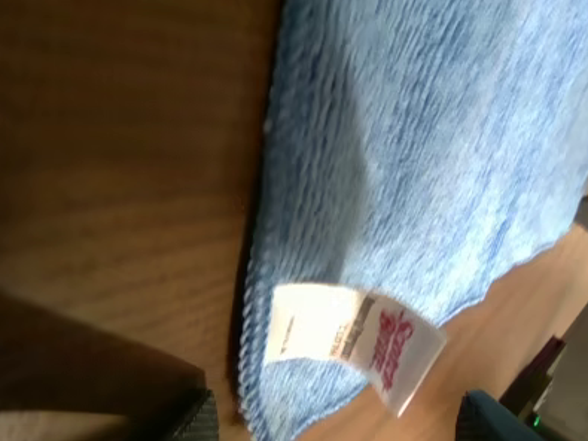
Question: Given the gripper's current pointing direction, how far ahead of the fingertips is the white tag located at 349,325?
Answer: 1.3 cm

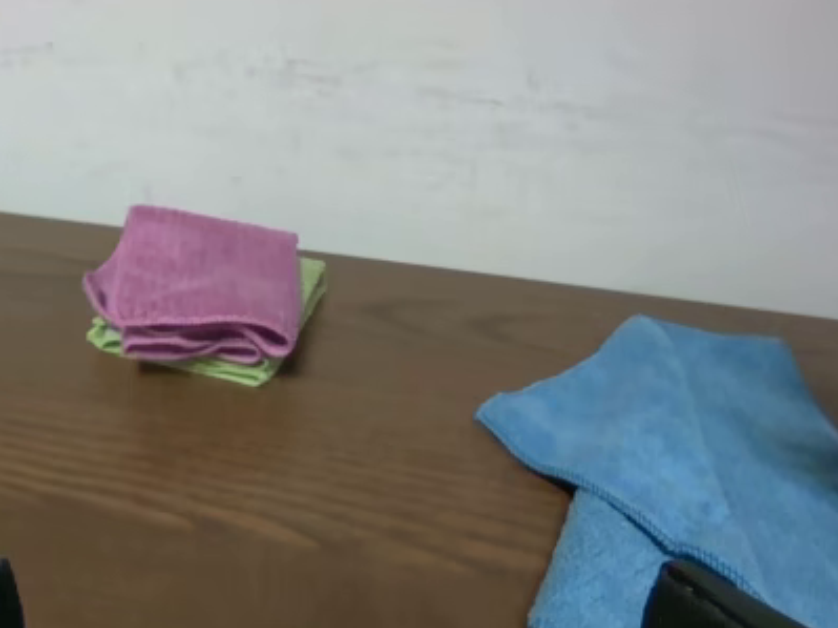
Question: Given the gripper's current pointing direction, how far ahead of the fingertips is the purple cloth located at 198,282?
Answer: 33.2 cm

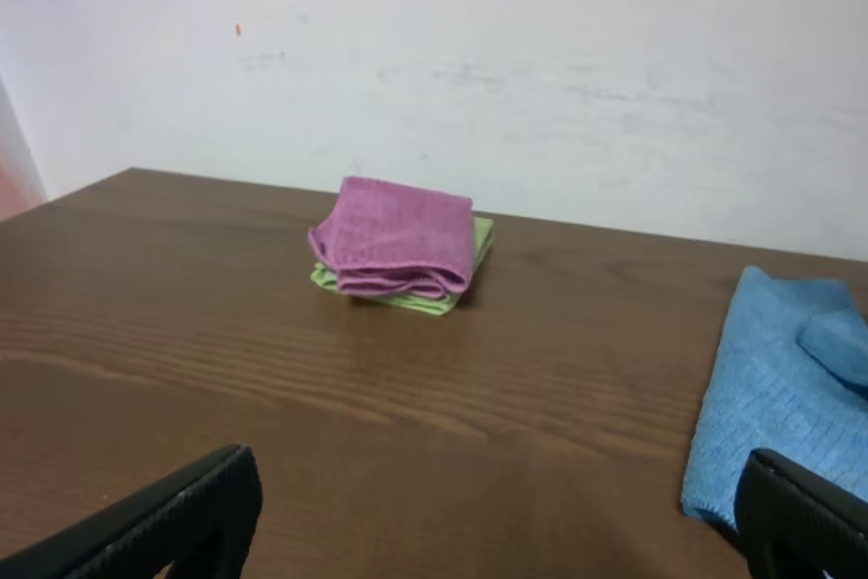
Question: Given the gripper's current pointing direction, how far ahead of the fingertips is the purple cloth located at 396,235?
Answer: 33.3 cm

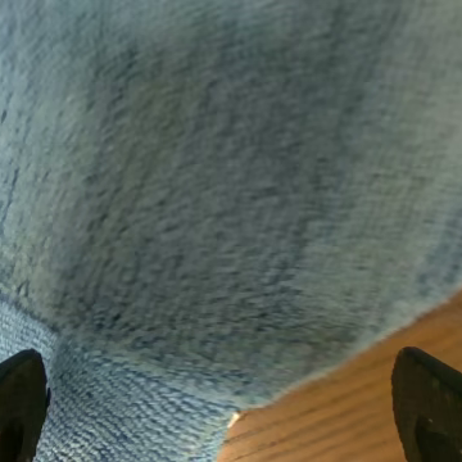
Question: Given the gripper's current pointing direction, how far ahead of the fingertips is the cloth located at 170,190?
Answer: 3.5 cm

